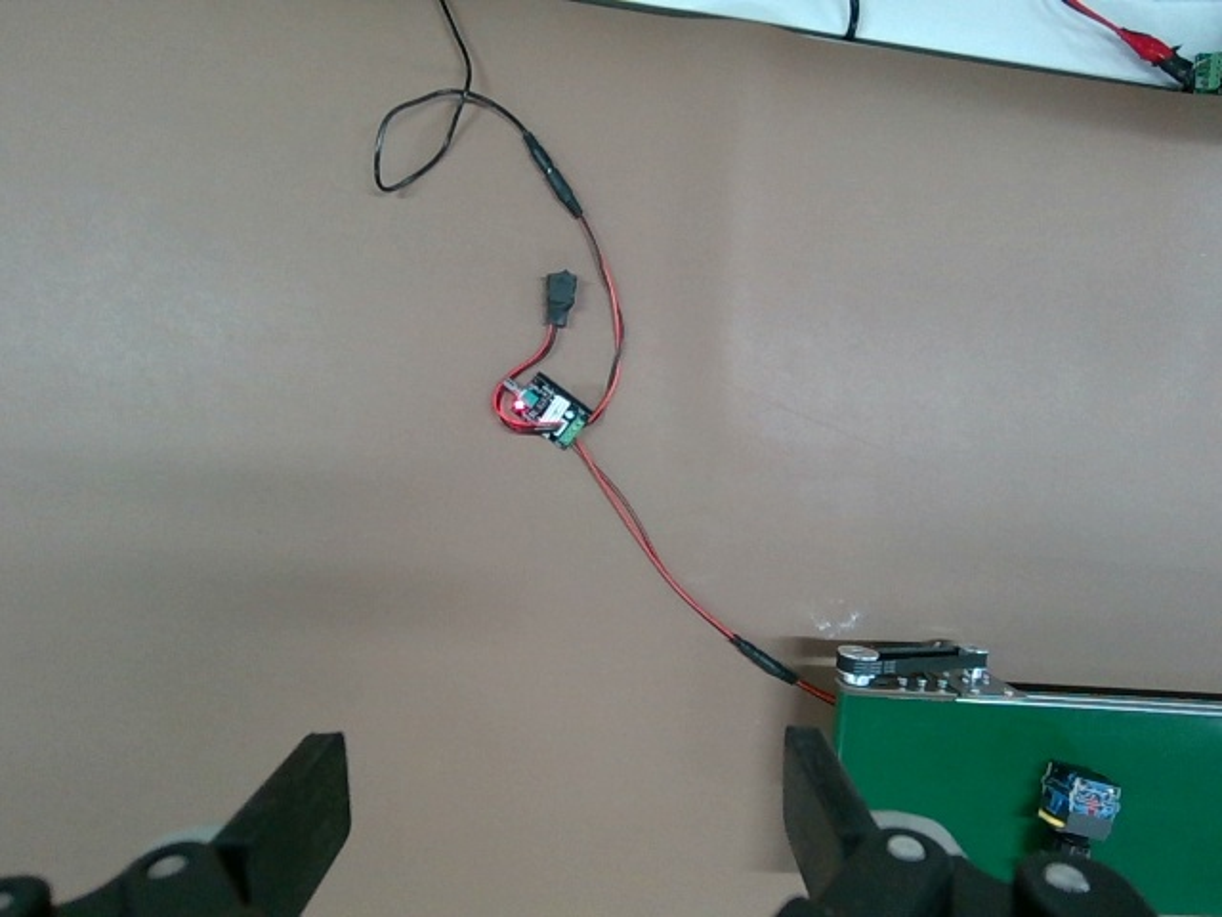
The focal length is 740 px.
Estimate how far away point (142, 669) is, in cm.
52.8
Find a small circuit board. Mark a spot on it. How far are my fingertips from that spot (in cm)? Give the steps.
Where the fingertips would meet: at (570, 746), depth ≈ 16.4 cm
Small circuit board: at (541, 402), depth ≈ 52.7 cm
Forward = object depth - fingertip depth = 52.7 - 16.4 = 36.3 cm
Right of the fingertips ≈ -4.4 cm
Down from the fingertips ≈ -10.8 cm
Distance = √(forward² + right² + down²) = √(36.3² + (-4.4)² + (-10.8)²) = 38.1 cm
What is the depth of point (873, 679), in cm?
51.1
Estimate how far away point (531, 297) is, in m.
0.530
